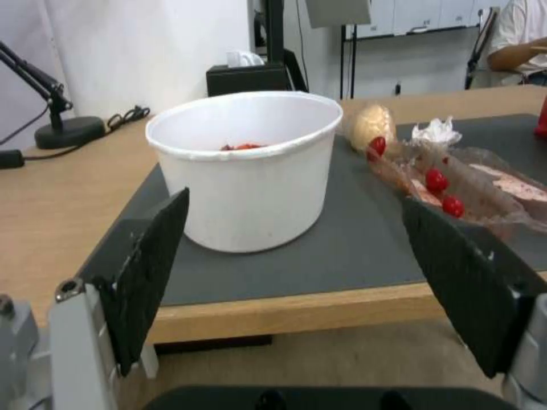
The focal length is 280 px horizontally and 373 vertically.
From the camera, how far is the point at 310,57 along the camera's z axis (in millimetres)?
2825

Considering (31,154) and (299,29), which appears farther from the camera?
(299,29)

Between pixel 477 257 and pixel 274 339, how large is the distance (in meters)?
1.224

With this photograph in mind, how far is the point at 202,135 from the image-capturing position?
40.5cm

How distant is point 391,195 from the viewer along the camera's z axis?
36.8cm

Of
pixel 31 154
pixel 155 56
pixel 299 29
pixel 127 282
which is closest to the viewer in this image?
pixel 127 282

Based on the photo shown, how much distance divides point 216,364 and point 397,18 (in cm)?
277.0

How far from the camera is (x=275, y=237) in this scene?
0.290 m

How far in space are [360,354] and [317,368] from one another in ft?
0.635

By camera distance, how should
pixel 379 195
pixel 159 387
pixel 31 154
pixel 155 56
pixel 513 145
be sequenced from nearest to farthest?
1. pixel 379 195
2. pixel 513 145
3. pixel 31 154
4. pixel 155 56
5. pixel 159 387

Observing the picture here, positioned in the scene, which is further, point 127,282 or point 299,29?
point 299,29

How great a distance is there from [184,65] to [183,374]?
0.900 m

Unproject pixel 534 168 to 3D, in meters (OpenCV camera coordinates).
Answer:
(0.381, -0.040, 0.401)

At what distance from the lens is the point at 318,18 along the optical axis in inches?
75.11

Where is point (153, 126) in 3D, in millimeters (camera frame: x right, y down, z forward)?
(-138, -68, 321)

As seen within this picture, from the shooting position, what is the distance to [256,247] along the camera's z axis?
29.0 centimetres

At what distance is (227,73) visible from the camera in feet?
2.215

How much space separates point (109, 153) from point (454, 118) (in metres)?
0.743

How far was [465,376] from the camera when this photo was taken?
1062 millimetres

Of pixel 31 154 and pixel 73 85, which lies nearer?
pixel 31 154

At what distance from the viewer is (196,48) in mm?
771

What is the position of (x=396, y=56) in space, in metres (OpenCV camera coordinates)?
(1.292, -1.164, 2.873)

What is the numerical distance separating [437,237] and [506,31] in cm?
229.2
